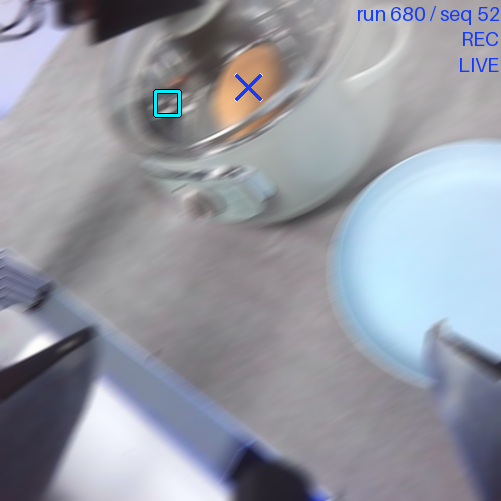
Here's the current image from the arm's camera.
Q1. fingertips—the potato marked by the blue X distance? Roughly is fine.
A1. I'd put it at 33 centimetres.

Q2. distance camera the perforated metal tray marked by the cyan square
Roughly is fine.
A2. The perforated metal tray marked by the cyan square sits about 47 centimetres away.

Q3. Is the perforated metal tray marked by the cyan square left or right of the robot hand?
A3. Pretty sure it's left.

